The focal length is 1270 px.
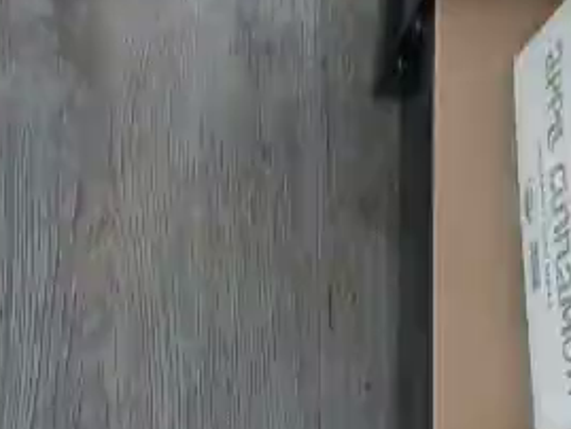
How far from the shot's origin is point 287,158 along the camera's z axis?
512 mm

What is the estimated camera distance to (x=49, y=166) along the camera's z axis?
50.1 centimetres

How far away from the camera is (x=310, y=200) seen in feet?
1.666

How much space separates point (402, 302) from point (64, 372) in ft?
0.429

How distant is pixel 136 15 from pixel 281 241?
10.9 centimetres

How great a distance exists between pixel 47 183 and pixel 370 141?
5.10 inches

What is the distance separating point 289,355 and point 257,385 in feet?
0.056

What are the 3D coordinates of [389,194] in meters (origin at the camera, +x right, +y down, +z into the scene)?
(0.041, -0.008, 0.512)

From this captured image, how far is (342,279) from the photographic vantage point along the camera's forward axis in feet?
1.643

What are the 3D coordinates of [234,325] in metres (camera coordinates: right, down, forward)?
(-0.020, 0.043, 0.492)

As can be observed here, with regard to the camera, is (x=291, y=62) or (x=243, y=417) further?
(x=291, y=62)

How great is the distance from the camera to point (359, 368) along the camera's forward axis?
1.614 feet

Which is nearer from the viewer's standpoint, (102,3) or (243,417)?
(243,417)

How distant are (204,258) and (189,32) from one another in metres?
0.093

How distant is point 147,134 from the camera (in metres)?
0.508

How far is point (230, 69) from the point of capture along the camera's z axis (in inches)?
20.46

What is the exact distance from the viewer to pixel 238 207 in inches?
19.85

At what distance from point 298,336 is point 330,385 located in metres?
0.022

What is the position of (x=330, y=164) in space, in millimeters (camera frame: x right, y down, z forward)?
(18, -20, 513)

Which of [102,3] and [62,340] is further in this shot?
[102,3]

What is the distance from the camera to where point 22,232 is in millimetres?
493
